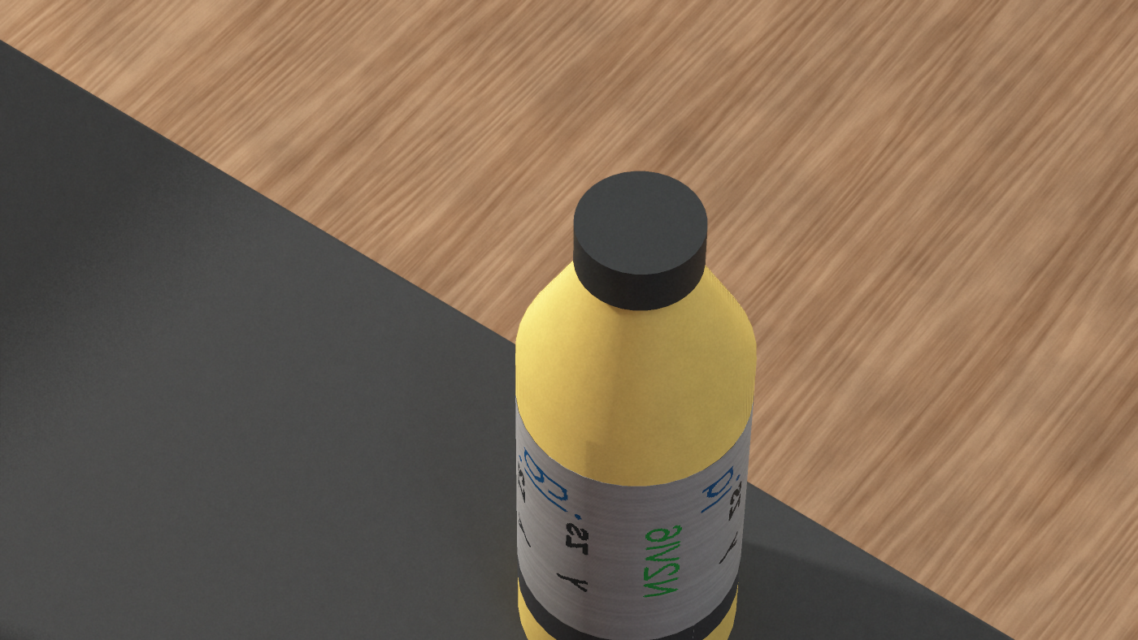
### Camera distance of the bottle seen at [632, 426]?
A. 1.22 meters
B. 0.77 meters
B

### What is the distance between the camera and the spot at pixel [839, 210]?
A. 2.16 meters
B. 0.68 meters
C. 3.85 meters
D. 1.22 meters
A

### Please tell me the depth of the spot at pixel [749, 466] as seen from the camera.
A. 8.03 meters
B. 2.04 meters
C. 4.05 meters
B

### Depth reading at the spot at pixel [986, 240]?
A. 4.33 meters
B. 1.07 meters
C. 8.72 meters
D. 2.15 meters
D

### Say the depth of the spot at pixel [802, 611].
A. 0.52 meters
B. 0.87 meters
B

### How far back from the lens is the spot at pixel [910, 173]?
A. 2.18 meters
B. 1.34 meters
A

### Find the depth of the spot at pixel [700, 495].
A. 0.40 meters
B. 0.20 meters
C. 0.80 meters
C

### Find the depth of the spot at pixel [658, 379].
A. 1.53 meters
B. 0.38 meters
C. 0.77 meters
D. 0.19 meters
C

